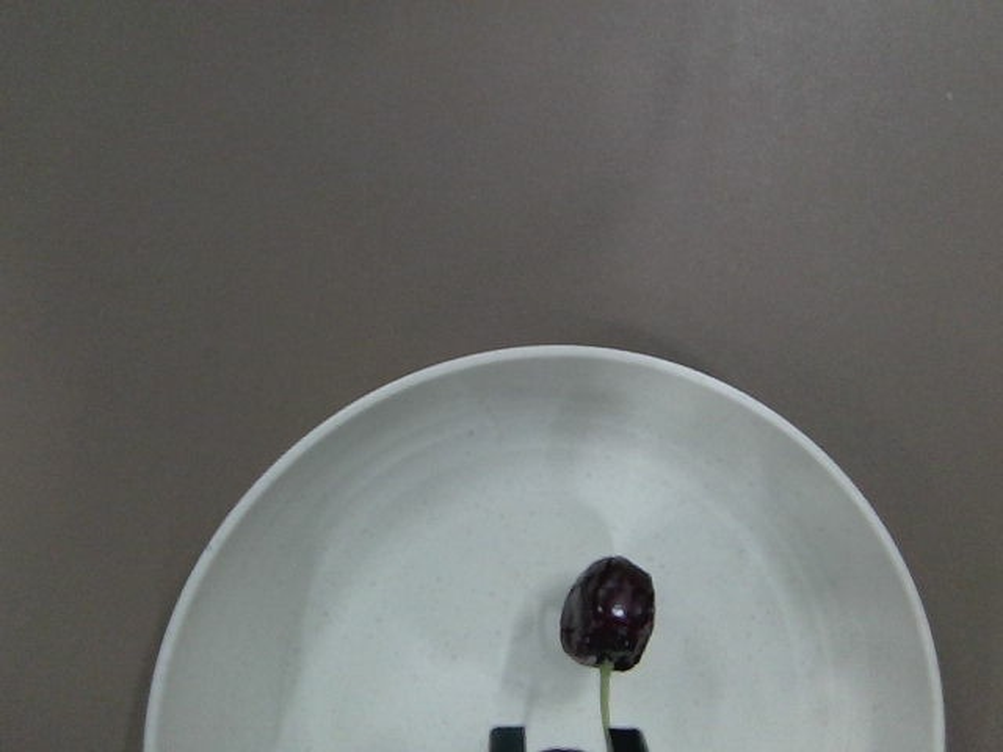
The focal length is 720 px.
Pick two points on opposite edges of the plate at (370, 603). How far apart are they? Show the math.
True size ≈ 17.1 cm
Opposite edges: (207, 549), (895, 549)
Apparent size = 895 - 207 = 688 px
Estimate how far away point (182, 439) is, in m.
0.202
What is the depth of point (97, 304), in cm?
20.2
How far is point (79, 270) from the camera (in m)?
0.202
